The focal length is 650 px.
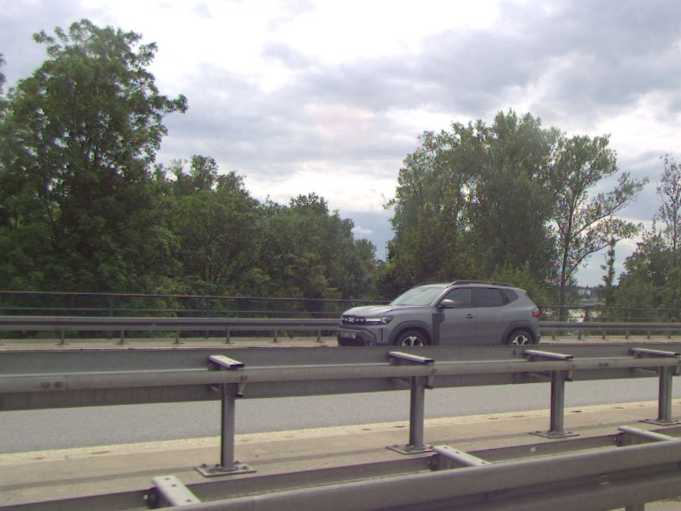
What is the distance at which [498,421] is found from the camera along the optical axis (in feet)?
17.1

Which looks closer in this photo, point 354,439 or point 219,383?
point 219,383

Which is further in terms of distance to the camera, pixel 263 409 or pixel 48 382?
pixel 263 409

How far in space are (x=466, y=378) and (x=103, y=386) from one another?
2.68m

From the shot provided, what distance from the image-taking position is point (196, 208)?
3686 centimetres

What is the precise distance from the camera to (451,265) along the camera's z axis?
32615 mm

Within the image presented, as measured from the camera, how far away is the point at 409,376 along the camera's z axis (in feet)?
14.3

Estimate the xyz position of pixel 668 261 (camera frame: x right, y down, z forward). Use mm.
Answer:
(34368, 580, 66995)

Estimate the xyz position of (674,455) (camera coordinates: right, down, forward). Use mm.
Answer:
(1771, 1014, 3314)

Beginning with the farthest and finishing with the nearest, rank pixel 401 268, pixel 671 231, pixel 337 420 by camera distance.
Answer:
pixel 671 231, pixel 401 268, pixel 337 420

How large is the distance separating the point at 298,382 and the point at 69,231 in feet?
74.6

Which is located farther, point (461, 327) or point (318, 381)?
point (461, 327)

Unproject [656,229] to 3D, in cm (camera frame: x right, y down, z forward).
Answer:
(3614, -287, 7353)

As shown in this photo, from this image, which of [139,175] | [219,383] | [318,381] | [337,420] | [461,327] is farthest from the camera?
[139,175]

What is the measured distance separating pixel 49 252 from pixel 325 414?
18.5 meters

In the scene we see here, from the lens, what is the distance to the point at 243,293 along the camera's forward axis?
3462 cm

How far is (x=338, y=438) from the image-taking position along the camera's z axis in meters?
4.49

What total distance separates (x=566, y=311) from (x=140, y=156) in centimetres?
1623

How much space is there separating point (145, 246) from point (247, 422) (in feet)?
61.1

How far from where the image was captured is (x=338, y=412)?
19.3 feet

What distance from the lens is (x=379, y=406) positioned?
21.4ft

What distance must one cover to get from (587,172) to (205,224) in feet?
184

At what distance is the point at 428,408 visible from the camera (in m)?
6.34
